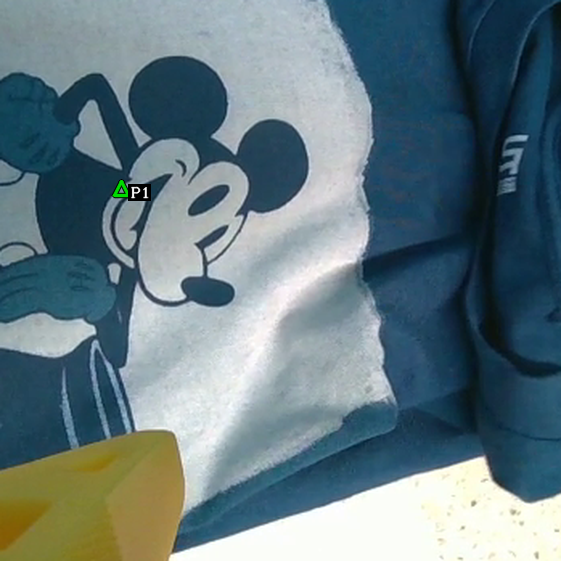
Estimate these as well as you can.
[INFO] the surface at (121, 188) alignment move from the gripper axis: Left by 2.7 inches, up by 0.3 inches.
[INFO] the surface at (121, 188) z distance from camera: 6.5 inches.
